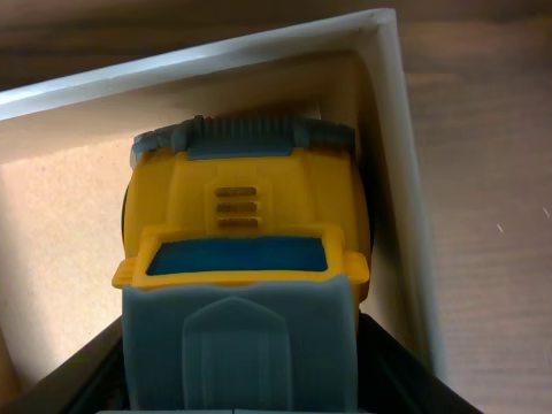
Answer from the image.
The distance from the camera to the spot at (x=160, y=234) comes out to 0.077 m.
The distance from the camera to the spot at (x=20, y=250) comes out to 0.175 m.
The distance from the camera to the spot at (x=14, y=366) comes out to 0.185 m.
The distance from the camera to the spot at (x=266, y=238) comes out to 0.077 m.
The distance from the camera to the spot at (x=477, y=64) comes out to 0.163 m.
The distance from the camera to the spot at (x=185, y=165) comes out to 0.081 m.
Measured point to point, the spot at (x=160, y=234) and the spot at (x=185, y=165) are 0.016 m apart.
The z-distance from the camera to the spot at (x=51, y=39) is 0.162 m.
